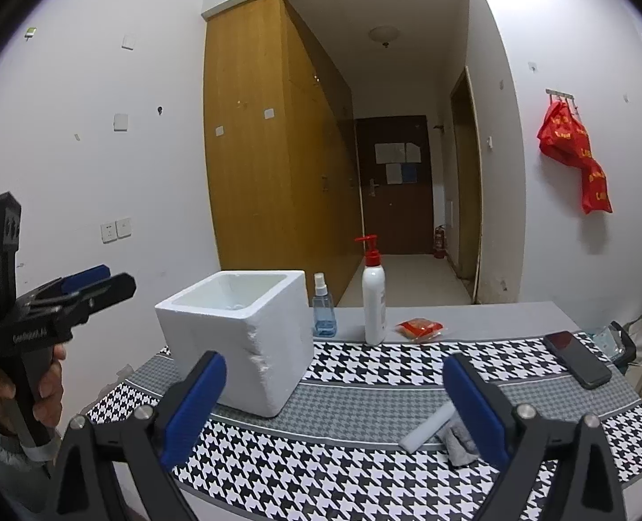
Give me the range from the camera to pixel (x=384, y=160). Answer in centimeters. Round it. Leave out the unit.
367
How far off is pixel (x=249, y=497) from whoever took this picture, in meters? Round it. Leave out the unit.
0.20
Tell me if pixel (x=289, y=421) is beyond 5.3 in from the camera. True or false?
true
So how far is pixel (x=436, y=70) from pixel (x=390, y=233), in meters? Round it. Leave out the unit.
2.49
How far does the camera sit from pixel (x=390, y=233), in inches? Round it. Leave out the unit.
155
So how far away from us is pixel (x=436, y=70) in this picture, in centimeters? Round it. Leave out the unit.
267
